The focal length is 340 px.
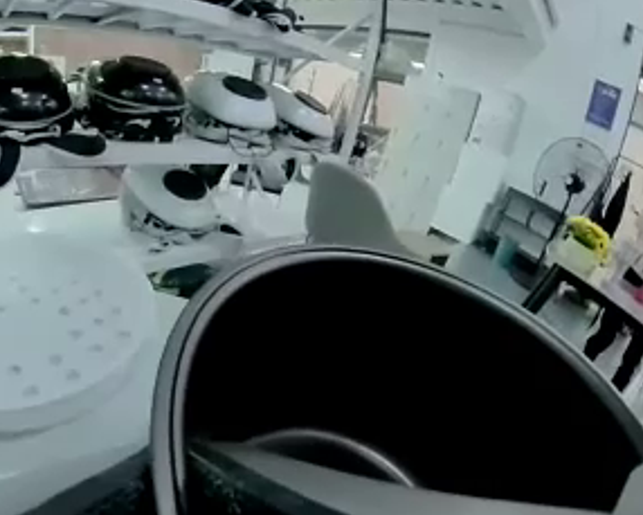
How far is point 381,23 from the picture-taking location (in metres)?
1.439

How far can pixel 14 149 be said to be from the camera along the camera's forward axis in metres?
0.561

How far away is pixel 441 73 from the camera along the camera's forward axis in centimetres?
425.3

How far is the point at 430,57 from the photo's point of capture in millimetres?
4299

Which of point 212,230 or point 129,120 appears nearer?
point 129,120

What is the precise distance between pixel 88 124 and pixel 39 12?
0.524m

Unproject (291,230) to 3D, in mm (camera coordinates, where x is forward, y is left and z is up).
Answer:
(1632, 136, 126)

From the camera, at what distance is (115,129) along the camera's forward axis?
0.871 metres

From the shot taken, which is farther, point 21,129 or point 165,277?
point 165,277

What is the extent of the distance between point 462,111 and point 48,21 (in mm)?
4300

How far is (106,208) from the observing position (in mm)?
1321

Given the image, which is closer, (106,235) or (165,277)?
(106,235)

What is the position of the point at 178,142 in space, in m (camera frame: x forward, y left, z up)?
(1.046, 0.448, 0.396)

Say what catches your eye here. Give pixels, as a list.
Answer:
- steamer tray (5,345)

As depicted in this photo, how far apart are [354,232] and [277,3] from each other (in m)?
0.773

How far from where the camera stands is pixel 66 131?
743 millimetres

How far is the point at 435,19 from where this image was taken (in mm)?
4362

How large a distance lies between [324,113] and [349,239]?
0.691 metres
